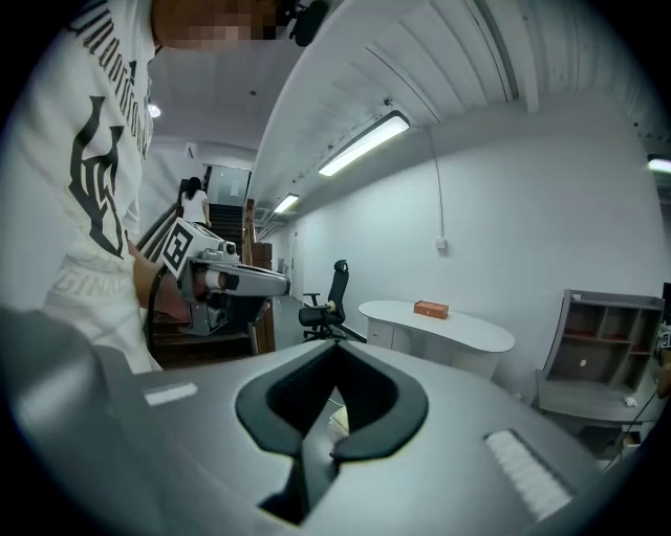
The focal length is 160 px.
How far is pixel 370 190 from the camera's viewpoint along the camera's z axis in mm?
2231

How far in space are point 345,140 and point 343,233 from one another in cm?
150.1

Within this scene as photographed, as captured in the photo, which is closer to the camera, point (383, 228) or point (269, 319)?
point (269, 319)

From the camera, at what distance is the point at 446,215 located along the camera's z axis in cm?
134.2

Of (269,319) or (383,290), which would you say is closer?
(269,319)

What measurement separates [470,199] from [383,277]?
4.424 feet

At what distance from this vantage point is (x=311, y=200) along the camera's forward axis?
3928 millimetres

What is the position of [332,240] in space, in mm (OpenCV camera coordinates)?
(-74, -487, 3110)

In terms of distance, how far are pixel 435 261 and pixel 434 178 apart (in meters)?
0.884

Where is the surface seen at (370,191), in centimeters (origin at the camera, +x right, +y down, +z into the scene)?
(51.2, -111.2, 223.1)

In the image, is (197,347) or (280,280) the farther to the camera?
(197,347)

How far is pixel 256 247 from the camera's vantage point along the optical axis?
1.433 m

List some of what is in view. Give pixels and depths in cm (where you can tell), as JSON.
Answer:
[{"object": "table", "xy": [441, 322], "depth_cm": 106.7}, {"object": "stool", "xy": [337, 419]}]

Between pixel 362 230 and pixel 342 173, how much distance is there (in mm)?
1271

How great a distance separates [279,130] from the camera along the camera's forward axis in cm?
128.2

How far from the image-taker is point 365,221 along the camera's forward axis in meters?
2.348

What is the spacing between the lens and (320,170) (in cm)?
195.7

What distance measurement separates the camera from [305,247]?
4.241 meters
